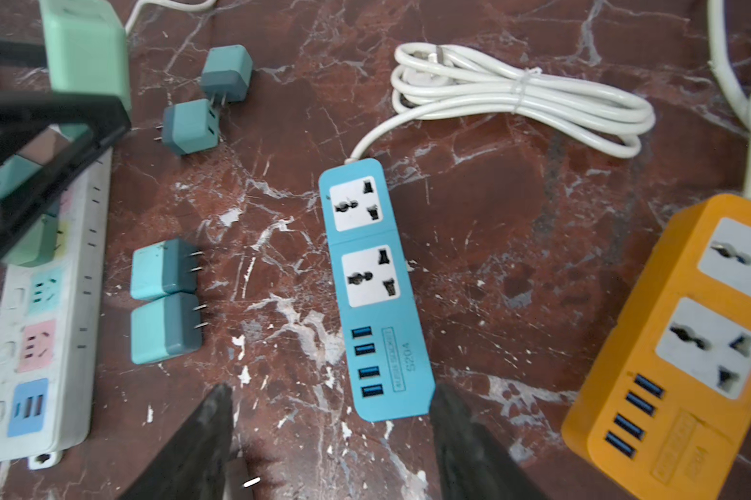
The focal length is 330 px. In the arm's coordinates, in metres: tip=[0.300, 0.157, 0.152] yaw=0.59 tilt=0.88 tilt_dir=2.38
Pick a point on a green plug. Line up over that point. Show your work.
Green plug: pixel (83, 40)
Going straight down, the gripper lands at: (377, 376)
Gap right in the image: about -0.086 m
Gap up in the image: about 0.113 m
Image right, in the arm's axes = (cos(yaw), sin(yaw)) = (cos(0.59), sin(0.59)) = (0.831, 0.556)
Image up, in the arm's axes = (-sin(yaw), cos(yaw)) = (-0.556, 0.831)
Move = gap right * image right + gap up * image up = -0.086 * (0.831, 0.556) + 0.113 * (-0.556, 0.831) = (-0.134, 0.046) m
New position = tip + move = (0.300, 0.157) + (-0.134, 0.046) = (0.166, 0.203) m
Distance to move = sqrt((-0.134)^2 + 0.046^2) = 0.142 m
Lined up before moving (within 0.02 m)? 0.142 >= 0.02, so no
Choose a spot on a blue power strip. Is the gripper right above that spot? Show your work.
Blue power strip: pixel (370, 291)
Going straight down, the gripper lands at: (377, 376)
Gap right in the image: about -0.002 m
Gap up in the image: about 0.049 m
Image right, in the arm's axes = (cos(yaw), sin(yaw)) = (cos(0.59), sin(0.59)) = (0.831, 0.556)
Image up, in the arm's axes = (-sin(yaw), cos(yaw)) = (-0.556, 0.831)
Move = gap right * image right + gap up * image up = -0.002 * (0.831, 0.556) + 0.049 * (-0.556, 0.831) = (-0.029, 0.040) m
New position = tip + move = (0.300, 0.157) + (-0.029, 0.040) = (0.271, 0.197) m
Distance to move = sqrt((-0.029)^2 + 0.040^2) = 0.049 m
Lined up (within 0.02 m)? 0.049 >= 0.02, so no
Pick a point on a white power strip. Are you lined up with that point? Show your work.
White power strip: pixel (41, 352)
Going straight down, the gripper lands at: (377, 376)
Gap right in the image: about -0.269 m
Gap up in the image: about 0.010 m
Image right, in the arm's axes = (cos(yaw), sin(yaw)) = (cos(0.59), sin(0.59)) = (0.831, 0.556)
Image up, in the arm's axes = (-sin(yaw), cos(yaw)) = (-0.556, 0.831)
Move = gap right * image right + gap up * image up = -0.269 * (0.831, 0.556) + 0.010 * (-0.556, 0.831) = (-0.229, -0.141) m
New position = tip + move = (0.300, 0.157) + (-0.229, -0.141) = (0.071, 0.016) m
Distance to move = sqrt((-0.229)^2 + (-0.141)^2) = 0.269 m
Lined up (within 0.02 m)? 0.269 >= 0.02, so no
